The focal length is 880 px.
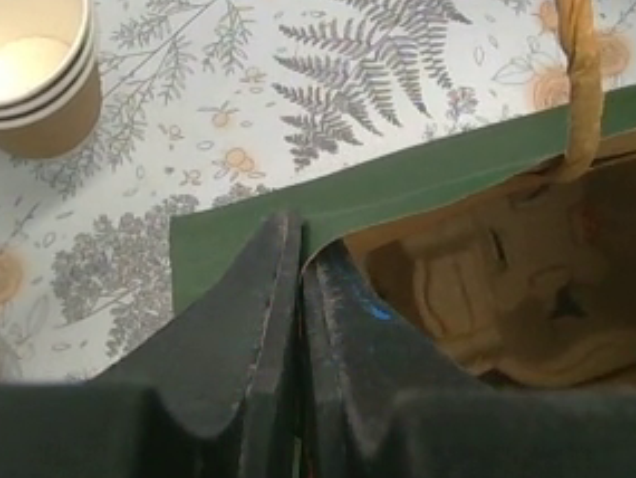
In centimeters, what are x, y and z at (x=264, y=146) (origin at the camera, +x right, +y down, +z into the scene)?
(-3.0, -5.2, 48.8)

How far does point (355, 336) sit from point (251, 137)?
1.325 feet

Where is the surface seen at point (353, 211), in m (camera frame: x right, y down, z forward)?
(0.006, -0.005, 0.142)

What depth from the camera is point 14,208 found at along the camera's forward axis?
1.540 ft

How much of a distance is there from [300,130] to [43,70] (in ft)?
0.469

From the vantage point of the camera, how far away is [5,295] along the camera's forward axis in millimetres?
458

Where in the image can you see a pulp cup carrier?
[550,278]

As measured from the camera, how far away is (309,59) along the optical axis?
503mm

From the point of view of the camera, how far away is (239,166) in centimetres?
48.4

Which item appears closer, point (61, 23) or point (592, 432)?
point (592, 432)

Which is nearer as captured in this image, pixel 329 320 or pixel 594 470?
pixel 594 470

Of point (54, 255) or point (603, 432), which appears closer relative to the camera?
point (603, 432)

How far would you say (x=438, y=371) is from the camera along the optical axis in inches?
3.30

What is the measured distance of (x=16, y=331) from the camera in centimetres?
45.5

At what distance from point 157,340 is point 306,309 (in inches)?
0.77

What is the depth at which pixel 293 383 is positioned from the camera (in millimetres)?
81

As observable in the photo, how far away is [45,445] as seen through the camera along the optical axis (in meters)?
0.033

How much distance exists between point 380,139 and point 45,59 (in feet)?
0.612
